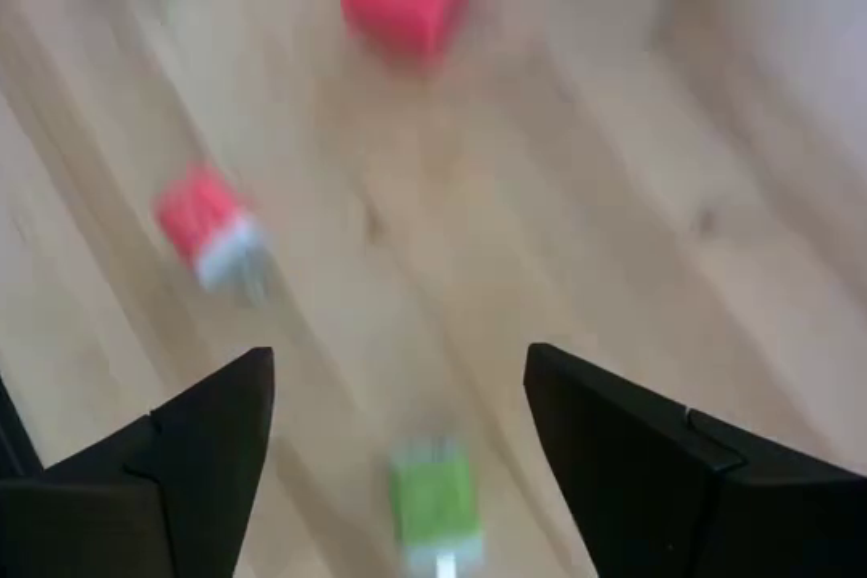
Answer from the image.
Tool tip moves 20 cm along its heading. Still short of the red charger at (407, 24) afterwards? Return a boolean. Answer: False
in gripper-cam coordinates, is the red charger at (407, 24) an up move or a down move? Tell me briefly. Answer: Up in the wrist-cam view.
